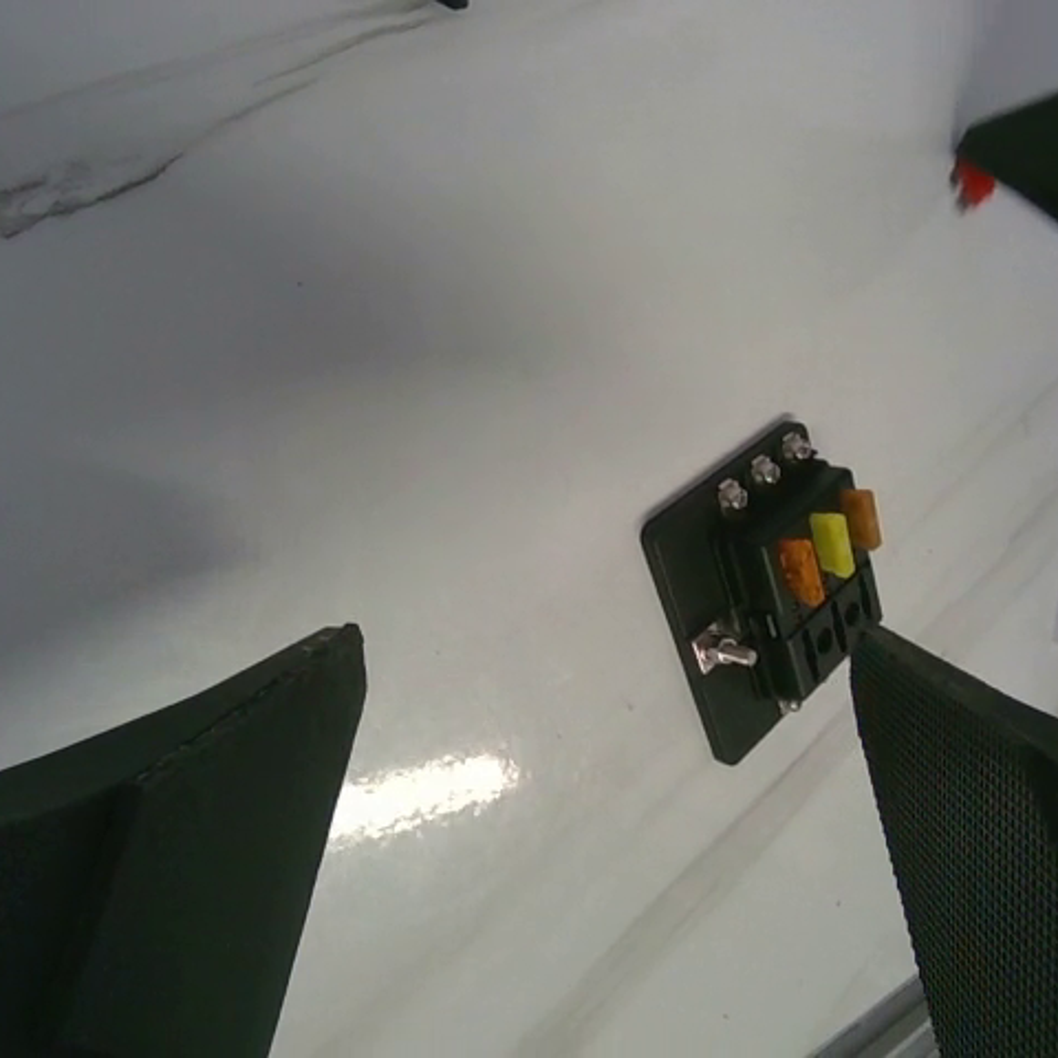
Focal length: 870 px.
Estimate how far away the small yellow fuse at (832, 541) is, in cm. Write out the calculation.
True size ≈ 1.9 cm
Edges: (827, 513), (839, 576)
Size in the image = √((839 − 827)² + (576 − 513)²) = 64 px
Depth = focal length × true size ÷ size in the image = 870 × 1.9 ÷ 64 = 25.8 cm
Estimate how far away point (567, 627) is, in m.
0.219
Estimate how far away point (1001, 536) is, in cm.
36.7
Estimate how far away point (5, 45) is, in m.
0.131
